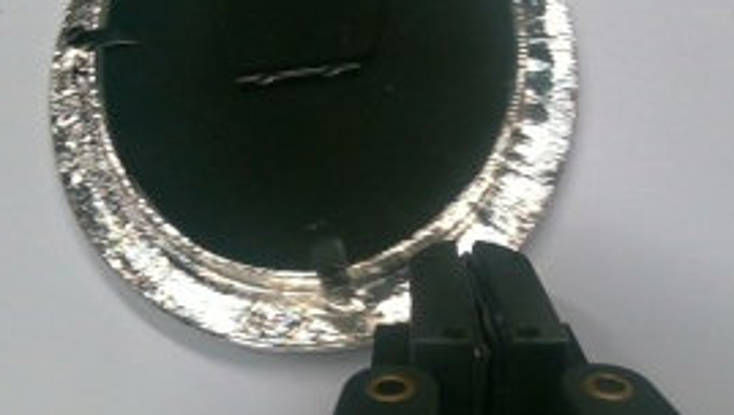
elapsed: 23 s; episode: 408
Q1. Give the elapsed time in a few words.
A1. 23 seconds

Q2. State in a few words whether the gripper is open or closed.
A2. Closed, or very nearly so

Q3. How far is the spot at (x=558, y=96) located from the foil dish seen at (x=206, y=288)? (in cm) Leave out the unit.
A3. 9

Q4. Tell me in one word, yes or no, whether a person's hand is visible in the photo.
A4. No

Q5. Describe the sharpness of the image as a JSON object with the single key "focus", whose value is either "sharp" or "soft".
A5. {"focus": "soft"}

